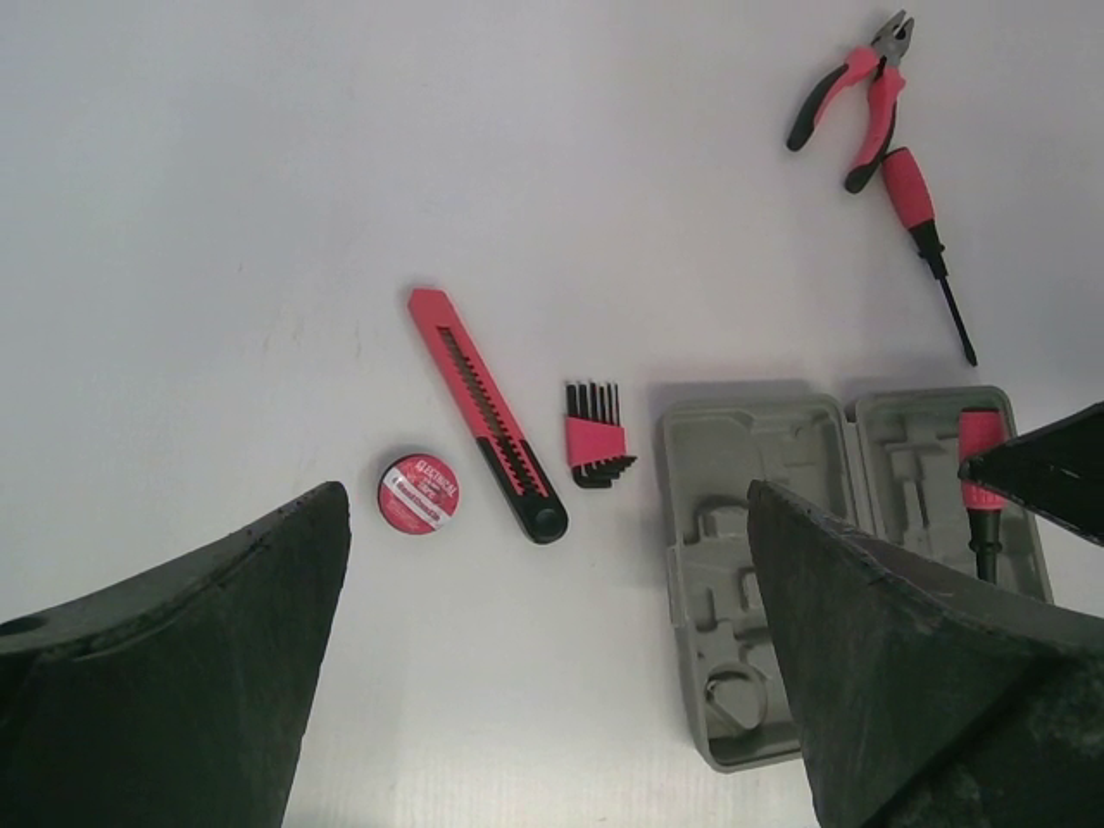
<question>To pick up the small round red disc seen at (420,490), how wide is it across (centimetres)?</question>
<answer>It's about 4.1 cm across.</answer>
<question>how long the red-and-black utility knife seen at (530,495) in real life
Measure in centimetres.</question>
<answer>Roughly 15.9 cm.</answer>
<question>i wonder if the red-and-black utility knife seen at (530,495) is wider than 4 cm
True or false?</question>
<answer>False</answer>
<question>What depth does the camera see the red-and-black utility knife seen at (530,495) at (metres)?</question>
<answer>The depth is 0.364 m.</answer>
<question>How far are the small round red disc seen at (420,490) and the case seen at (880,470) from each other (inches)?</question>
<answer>11.3 in or so.</answer>
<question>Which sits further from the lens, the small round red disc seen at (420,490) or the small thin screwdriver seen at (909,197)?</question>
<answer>That's the small thin screwdriver.</answer>
